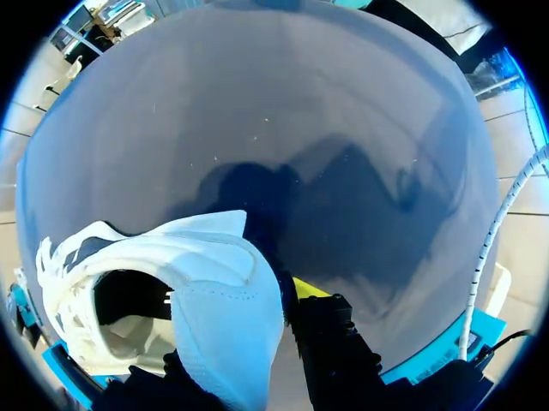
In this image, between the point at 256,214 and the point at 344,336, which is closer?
the point at 344,336

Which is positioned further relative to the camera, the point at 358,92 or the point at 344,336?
the point at 358,92

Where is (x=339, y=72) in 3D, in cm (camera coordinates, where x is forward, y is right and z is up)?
(14.2, 7.1, 14.7)

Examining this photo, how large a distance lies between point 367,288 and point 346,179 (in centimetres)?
10.7

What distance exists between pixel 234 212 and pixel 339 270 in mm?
100

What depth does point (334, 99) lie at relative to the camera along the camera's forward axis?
0.142m

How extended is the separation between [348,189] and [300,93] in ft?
0.320

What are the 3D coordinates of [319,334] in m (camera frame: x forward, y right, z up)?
(0.065, 0.021, -0.056)

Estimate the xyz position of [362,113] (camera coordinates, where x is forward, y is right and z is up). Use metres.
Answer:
(0.145, 0.088, 0.095)

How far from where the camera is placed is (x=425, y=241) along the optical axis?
15.2cm

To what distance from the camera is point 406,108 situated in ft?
0.488

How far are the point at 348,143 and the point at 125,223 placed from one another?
0.725ft

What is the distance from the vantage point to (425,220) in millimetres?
152

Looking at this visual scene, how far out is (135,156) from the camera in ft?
0.431

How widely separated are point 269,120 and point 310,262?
0.123 m

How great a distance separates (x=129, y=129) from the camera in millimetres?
130

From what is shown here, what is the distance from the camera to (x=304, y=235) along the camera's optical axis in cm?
14.2

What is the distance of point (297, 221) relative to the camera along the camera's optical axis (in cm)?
14.1

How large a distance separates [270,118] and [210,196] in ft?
0.267

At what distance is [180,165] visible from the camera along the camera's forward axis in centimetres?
13.5
